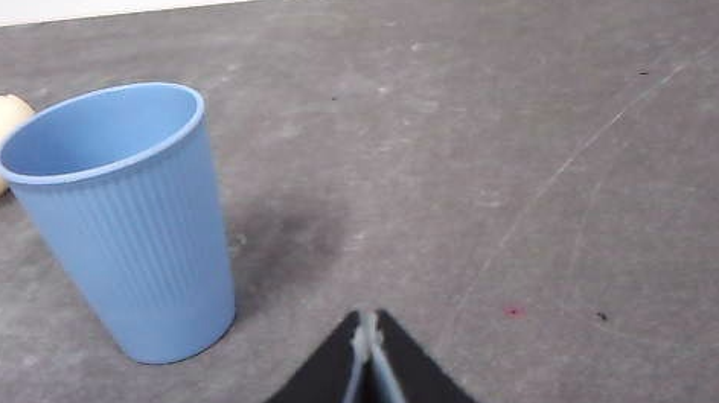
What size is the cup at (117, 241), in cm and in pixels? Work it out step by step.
Actual size: about 12.0 cm
Opposite edges: (93, 92), (137, 360)
Size in the image = sqrt((137 - 93)^2 + (360 - 92)^2) = 272 px
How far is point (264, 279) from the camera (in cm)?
35.0
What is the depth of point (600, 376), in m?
0.27
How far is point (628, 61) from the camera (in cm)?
49.5
